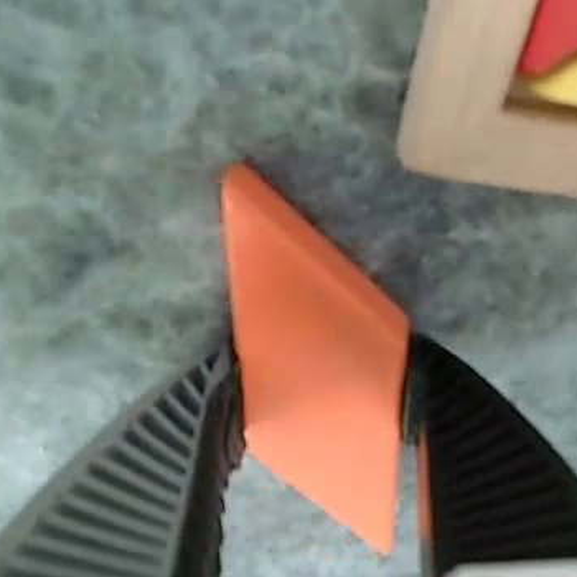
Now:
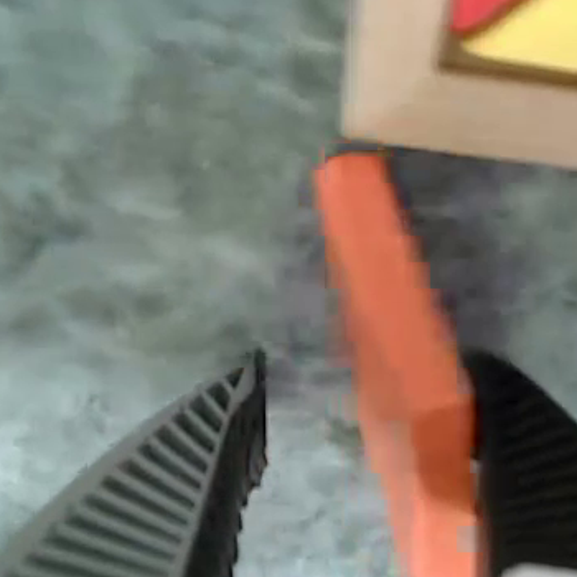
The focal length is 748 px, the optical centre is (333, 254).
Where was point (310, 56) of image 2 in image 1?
[372, 85]
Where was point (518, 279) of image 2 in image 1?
[547, 296]
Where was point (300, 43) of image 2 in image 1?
[362, 73]
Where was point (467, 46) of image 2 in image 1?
[530, 88]
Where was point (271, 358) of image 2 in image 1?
moved
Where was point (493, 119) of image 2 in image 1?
[551, 157]
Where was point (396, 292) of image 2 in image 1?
moved
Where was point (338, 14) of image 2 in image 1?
[404, 45]
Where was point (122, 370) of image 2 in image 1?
[156, 379]
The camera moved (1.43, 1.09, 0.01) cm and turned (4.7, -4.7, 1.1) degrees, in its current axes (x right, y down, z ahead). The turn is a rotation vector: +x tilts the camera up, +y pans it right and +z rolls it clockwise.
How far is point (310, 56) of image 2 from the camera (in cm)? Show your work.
In image 1: (372, 85)
Lens distortion: small
Without the rotation = (372, 85) rotated by (-4.7, 4.7, -1.1) degrees = (430, 146)
Disparity in x = 430 - 310 = 120 px
Pixels from centre = 430 - 333 = 97 px
Depth = (focal length * move right - pixels from centre * move ahead) / disparity = (748 * 1.43 - 97 * 0.01) / 120 = (1069.64 - 0.97) / 120 = 1068.67 / 120 = 8.9 cm
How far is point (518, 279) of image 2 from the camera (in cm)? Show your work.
In image 1: (547, 296)
Lens distortion: small
Without the rotation = (547, 296) rotated by (-4.7, 4.7, -1.1) degrees = (619, 355)
Disparity in x = 619 - 518 = 101 px
Pixels from centre = 619 - 333 = 286 px
Depth = (focal length * move right - pixels from centre * move ahead) / disparity = (748 * 1.43 - 286 * 0.01) / 101 = (1069.64 - 2.86) / 101 = 1066.78 / 101 = 10.6 cm
